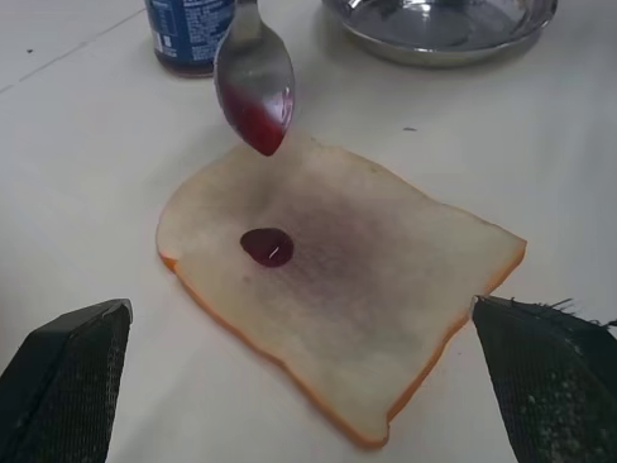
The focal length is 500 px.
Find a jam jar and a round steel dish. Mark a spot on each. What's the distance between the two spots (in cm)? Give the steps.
Jam jar: pixel (183, 17), depth ≈ 27.8 cm
Round steel dish: pixel (439, 5), depth ≈ 33.0 cm
Gap across the image ≈ 16.6 cm
Depth gap = 33.0 - 27.8 = 5.2 cm
Total distance = sqrt(gap across the image^2 + depth gap^2) = sqrt(16.6^2 + 5.2^2) = 17.4 cm
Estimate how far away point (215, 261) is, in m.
0.20
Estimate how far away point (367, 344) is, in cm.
17.6
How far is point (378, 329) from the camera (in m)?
0.18
